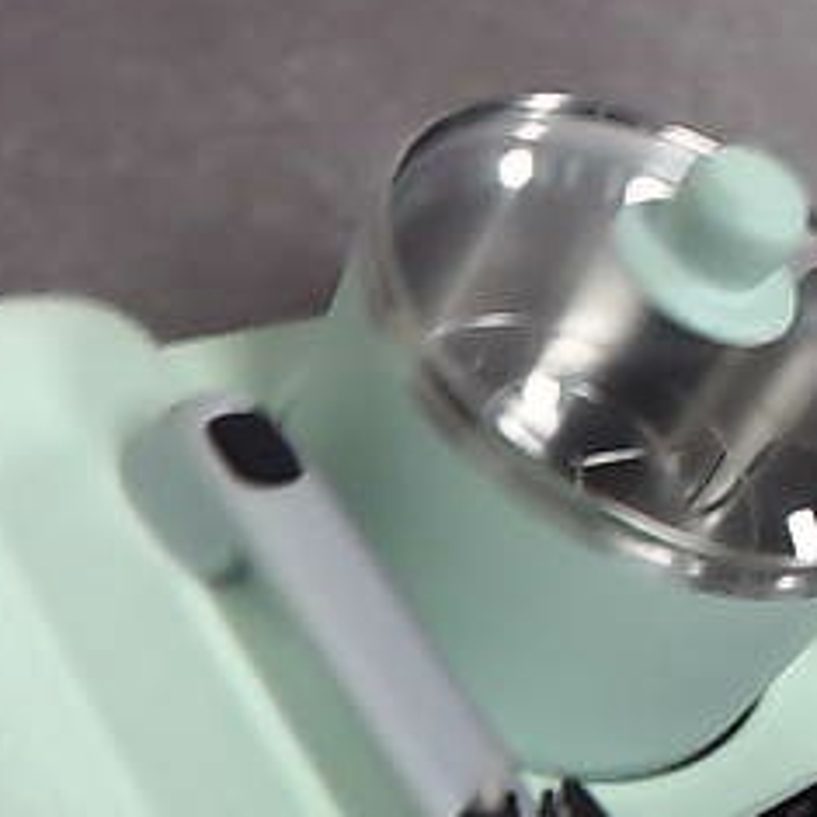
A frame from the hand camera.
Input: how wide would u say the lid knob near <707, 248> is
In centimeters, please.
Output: 4.2 cm.
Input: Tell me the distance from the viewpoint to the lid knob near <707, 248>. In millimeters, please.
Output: 358 mm.
